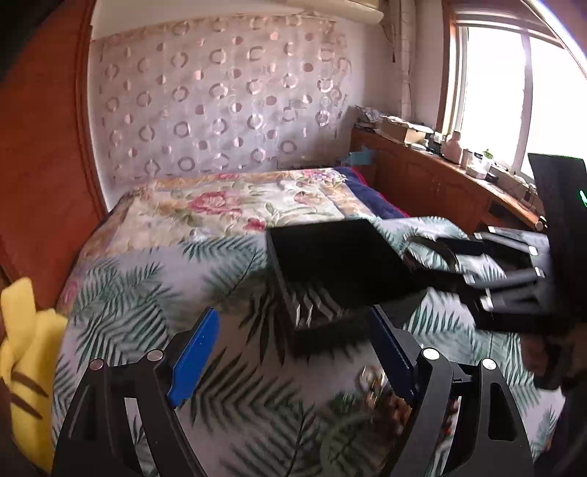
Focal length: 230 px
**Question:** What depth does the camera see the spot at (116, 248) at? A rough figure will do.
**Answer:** The z-distance from the camera to the spot at (116, 248) is 0.63 m.

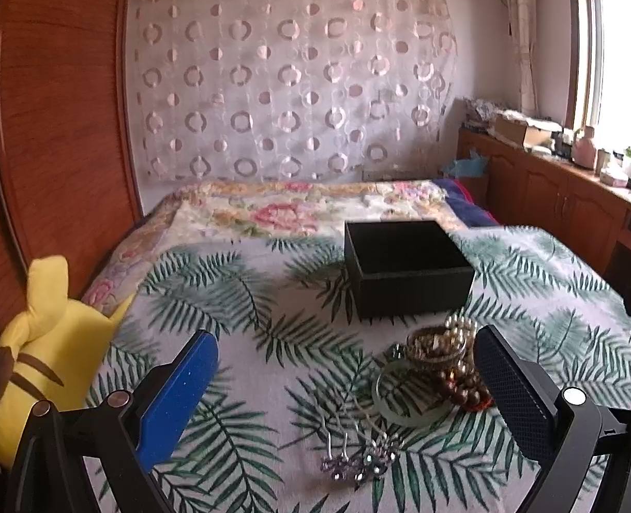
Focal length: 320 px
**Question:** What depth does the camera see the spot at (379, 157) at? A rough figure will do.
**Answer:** The z-distance from the camera to the spot at (379, 157) is 2.18 m.

